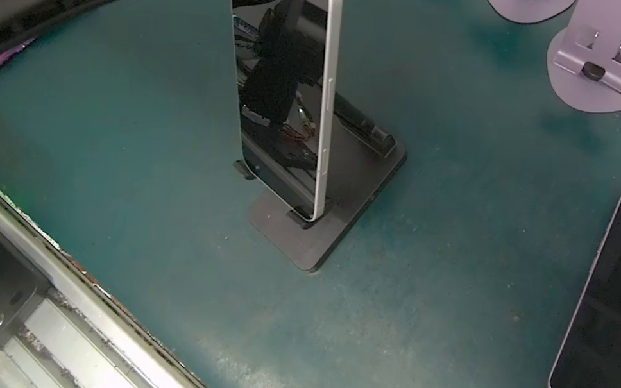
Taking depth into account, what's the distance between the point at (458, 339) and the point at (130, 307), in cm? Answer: Best guess: 24.0cm.
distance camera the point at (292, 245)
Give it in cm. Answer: 33.2cm or so.
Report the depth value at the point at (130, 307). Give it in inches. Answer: It's roughly 14.5in from the lens.
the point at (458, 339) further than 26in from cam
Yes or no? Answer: no
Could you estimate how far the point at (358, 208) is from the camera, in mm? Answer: It's 323mm away.
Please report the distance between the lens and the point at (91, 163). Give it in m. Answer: Close to 0.433m.
